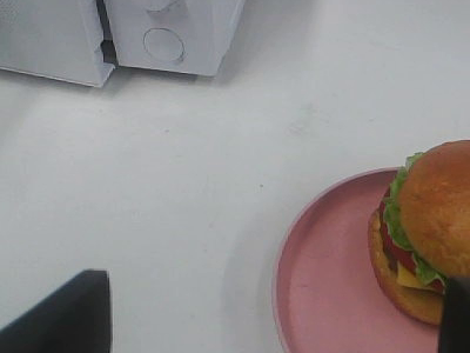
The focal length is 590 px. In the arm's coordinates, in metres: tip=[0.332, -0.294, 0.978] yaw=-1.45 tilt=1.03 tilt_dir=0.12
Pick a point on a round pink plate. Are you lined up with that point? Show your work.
Round pink plate: pixel (341, 314)
Where the gripper would land if lowered straight down: below the picture
Gap right in the picture ≈ 0.043 m
Gap up in the picture ≈ 0.106 m
Picture right, in the arm's axes = (cos(yaw), sin(yaw)) = (cos(-1.45), sin(-1.45)) = (0.121, -0.993)
Picture up, in the arm's axes = (-sin(yaw), cos(yaw)) = (0.993, 0.121)
Move = gap right · picture right + gap up · picture up = 0.043 · (0.121, -0.993) + 0.106 · (0.993, 0.121) = (0.110, -0.030) m
Goal = tip + move = (0.332, -0.294) + (0.110, -0.030) = (0.442, -0.324) m
Distance to move = √(0.110² + (-0.030)²) = 0.114 m
Lined up (within 0.02 m)? 0.114 ≥ 0.02, so no
